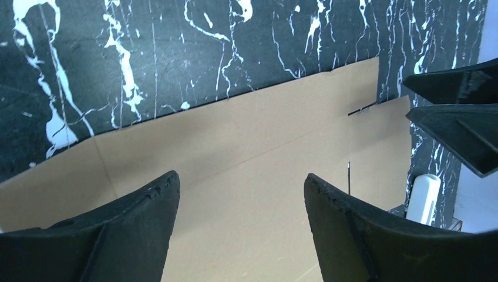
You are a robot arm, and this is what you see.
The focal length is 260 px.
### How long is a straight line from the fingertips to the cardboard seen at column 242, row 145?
roughly 7.6 centimetres

